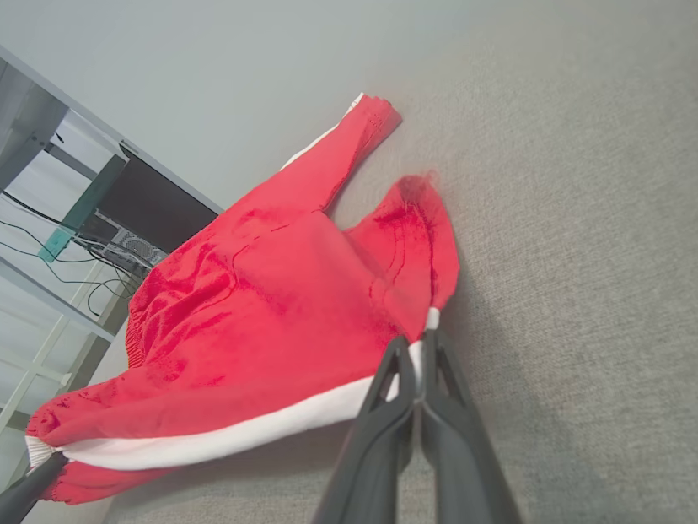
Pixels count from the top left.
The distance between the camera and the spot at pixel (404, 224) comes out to 8.2in.
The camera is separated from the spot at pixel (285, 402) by 7.6in.
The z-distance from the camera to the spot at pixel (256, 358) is 9.6in.
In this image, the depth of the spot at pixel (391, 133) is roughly 12.3in.
